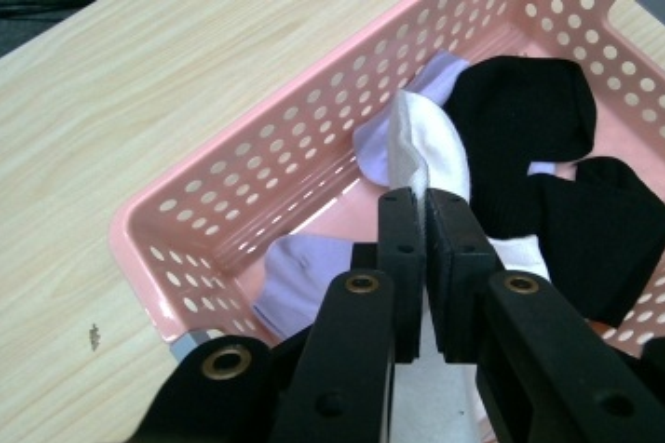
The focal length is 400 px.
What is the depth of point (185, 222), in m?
0.214
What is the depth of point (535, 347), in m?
0.060
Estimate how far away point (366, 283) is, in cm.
7.8
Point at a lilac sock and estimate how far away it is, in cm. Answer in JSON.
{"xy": [308, 257], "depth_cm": 24.9}
